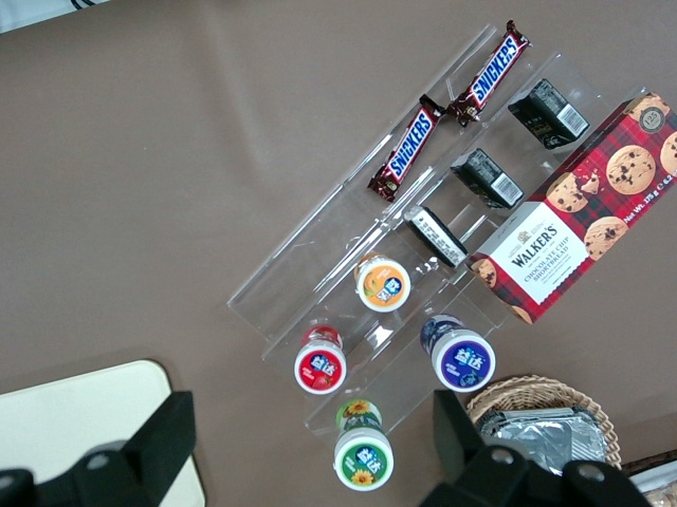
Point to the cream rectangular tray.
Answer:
[74,424]

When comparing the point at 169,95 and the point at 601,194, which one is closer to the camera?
the point at 601,194

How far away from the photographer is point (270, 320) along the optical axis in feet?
1.89

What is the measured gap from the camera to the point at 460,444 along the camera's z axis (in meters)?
0.11

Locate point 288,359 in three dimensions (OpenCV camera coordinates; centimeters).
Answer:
(-7.8, 15.1, 57.6)

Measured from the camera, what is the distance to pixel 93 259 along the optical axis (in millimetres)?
560

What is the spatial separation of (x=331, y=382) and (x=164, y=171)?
35.3 centimetres

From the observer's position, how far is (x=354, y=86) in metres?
0.55

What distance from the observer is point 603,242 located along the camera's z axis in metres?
0.39

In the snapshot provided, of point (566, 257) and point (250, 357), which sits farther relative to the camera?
point (250, 357)

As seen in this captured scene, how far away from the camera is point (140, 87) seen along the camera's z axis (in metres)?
0.54

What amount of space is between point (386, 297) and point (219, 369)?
11.96 inches

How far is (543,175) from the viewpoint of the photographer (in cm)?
55.8

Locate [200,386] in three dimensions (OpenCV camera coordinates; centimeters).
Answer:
(-20.3, 19.1, 59.3)

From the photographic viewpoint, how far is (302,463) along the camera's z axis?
596mm

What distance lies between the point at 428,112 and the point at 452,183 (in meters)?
0.11

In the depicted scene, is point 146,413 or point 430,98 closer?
point 430,98

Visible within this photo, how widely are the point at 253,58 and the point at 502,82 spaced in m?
0.32
